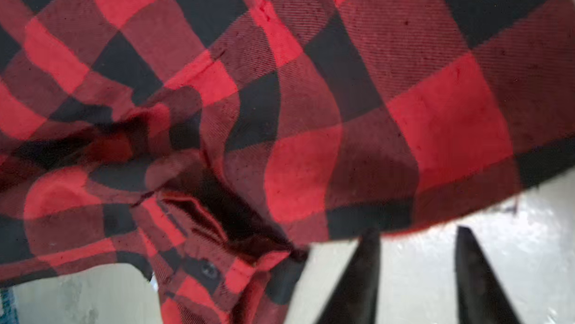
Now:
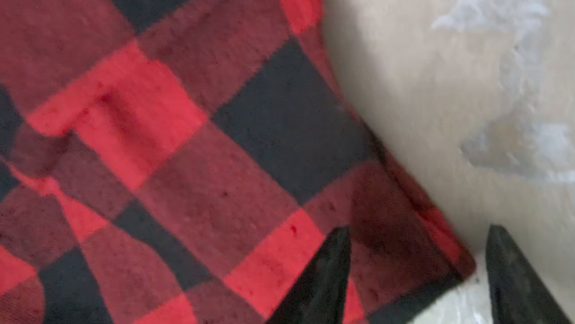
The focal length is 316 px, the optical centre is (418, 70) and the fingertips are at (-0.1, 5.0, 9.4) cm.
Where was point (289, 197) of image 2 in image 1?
[462, 38]
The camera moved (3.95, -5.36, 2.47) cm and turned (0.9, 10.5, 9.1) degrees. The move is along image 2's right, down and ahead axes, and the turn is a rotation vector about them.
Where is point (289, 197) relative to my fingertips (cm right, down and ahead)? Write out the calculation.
Match in image 1: (462, 38)
Lens distortion: small
With the camera's turn undone = (462, 38) rotated by (-0.9, -10.5, -9.1) degrees = (399, 41)
Disparity in y = 41 - 197 = -156 px
Pixels from centre = 41 - 70 = -29 px
Depth = (focal length * move down - pixels from centre * move ahead) / disparity = (316 * (-5.36) - (-29) * 2.47) / (-156) = (-1693.76 - (-71.63)) / (-156) = -1622.13 / (-156) = 10.4 cm
Right of the camera: about -4.2 cm
Down from the camera: about 3.9 cm
Offset = (right, down, depth) - fingertips = (-4.2, 3.9, 10.4) - (-0.1, 5.0, 9.4) = (-4.1, -1.1, 1.0) cm
Between the fingers? maybe
